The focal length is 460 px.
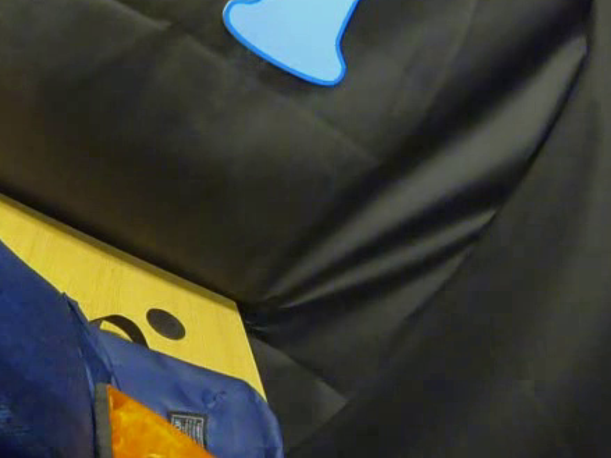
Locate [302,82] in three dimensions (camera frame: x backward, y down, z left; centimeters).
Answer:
(-51.2, -19.2, -0.8)

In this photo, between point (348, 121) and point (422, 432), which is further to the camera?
point (422, 432)

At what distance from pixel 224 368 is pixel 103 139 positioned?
339 millimetres

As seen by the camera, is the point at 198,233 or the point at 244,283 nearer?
the point at 198,233

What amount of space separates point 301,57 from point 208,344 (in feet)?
1.312

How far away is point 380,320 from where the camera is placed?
75.7cm

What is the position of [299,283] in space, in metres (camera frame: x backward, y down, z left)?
(-0.663, 0.089, 0.005)

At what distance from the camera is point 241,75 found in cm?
48.3

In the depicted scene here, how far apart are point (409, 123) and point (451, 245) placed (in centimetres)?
26.4

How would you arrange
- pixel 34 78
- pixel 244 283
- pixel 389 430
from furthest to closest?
pixel 389 430, pixel 244 283, pixel 34 78

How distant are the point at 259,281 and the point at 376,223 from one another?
0.195 meters

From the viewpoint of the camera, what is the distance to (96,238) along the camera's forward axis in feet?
1.749

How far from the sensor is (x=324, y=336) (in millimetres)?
737

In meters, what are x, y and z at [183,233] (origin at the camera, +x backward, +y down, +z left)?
(-0.564, 0.006, 0.159)

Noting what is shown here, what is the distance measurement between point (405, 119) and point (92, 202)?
1.427 feet

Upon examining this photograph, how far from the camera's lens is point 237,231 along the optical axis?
587mm

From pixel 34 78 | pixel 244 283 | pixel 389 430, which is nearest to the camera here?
pixel 34 78

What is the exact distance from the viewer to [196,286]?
2.036 feet

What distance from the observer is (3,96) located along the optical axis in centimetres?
39.6

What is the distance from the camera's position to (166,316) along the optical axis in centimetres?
50.7

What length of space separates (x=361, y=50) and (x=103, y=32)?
0.310 m

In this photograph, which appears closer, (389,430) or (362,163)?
(362,163)

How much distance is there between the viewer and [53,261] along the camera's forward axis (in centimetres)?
43.7
